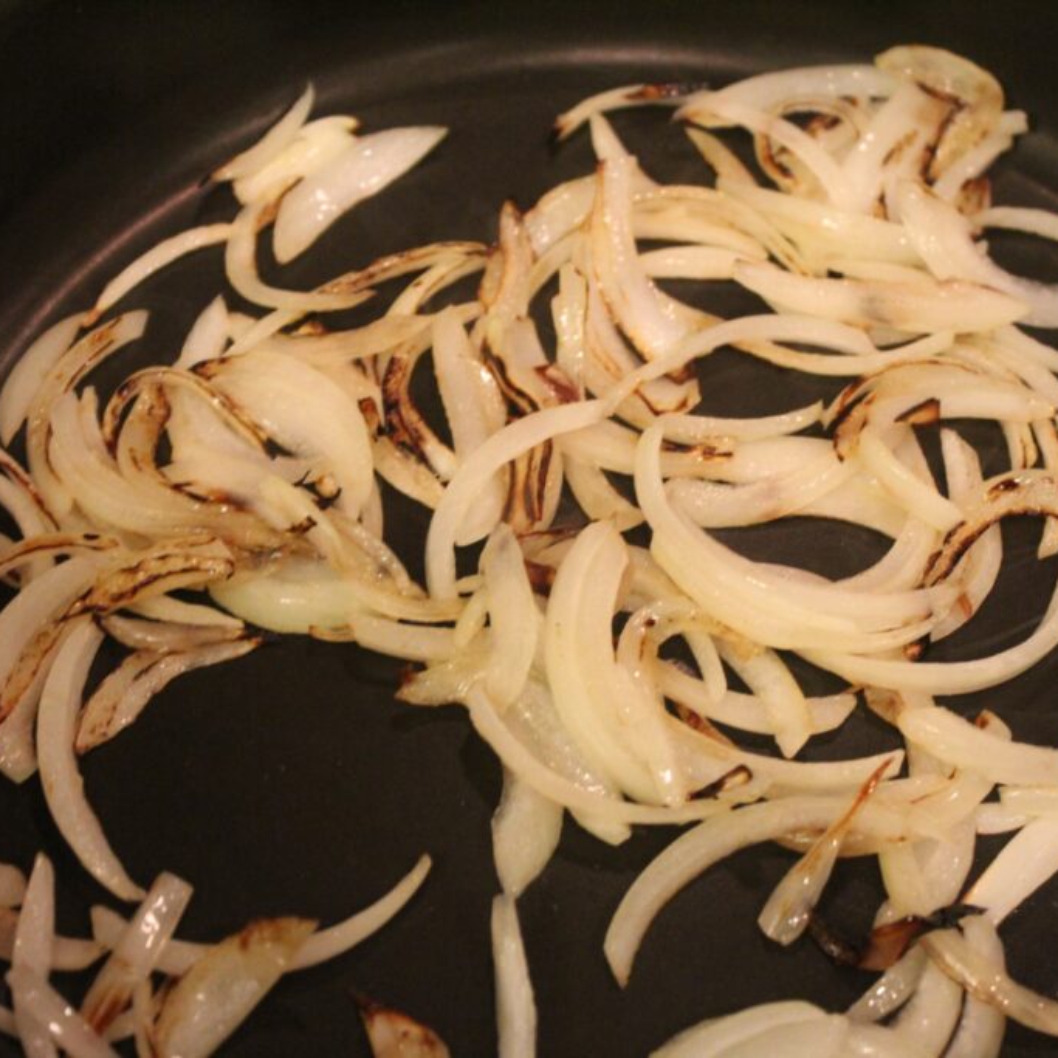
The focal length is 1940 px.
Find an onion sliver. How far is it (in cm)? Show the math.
Pixel: (719, 848)
Endpoints: (604, 936), (871, 800)
Apparent size = sqrt((871 - 604)^2 + (936 - 800)^2) = 300 px
True size: about 5.3 cm
Distance = focal length * true size / apparent size = 1940 * 5.3 / 300 = 34.3 cm
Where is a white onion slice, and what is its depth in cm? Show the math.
Pixel: (313, 944)
Endpoints: (103, 944), (420, 886)
Apparent size = sqrt((420 - 103)^2 + (944 - 886)^2) = 322 px
True size: about 5.6 cm
Distance = focal length * true size / apparent size = 1940 * 5.6 / 322 = 33.7 cm
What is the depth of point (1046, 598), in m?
0.37
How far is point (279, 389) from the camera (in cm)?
38.1
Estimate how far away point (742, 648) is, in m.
0.36
